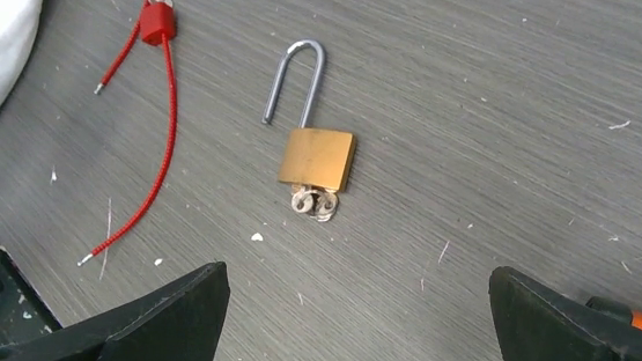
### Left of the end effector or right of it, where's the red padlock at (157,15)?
Left

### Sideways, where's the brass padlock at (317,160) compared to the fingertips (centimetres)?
3.3 cm left

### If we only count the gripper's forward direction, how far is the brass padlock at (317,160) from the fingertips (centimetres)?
17.3 cm

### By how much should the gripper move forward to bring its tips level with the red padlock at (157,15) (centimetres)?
35.3 cm

